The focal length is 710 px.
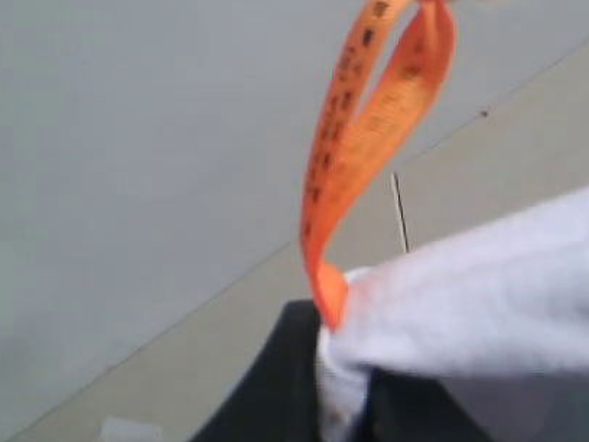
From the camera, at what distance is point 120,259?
80.0 cm

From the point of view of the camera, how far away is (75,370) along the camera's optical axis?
0.979 m

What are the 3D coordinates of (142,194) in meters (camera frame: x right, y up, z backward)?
(-0.150, 0.027, -0.714)

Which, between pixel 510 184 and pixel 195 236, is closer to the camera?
pixel 510 184

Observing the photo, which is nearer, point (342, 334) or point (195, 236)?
point (342, 334)

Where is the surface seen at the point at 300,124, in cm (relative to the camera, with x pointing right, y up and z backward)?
(0.6, 9.1, -67.2)

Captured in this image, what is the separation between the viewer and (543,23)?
61.7cm

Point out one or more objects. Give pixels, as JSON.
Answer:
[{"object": "orange neck tag", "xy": [365, 123]}]

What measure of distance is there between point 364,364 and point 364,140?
31 millimetres

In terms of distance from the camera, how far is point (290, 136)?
683mm

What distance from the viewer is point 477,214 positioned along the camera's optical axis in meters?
0.656

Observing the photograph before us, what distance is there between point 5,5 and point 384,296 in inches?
19.71

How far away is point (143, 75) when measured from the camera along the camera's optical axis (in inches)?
23.30

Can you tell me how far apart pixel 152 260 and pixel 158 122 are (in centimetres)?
22.3

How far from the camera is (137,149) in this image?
0.662m

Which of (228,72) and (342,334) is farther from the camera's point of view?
(228,72)

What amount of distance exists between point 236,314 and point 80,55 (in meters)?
0.404

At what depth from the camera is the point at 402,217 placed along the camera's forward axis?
0.734 m
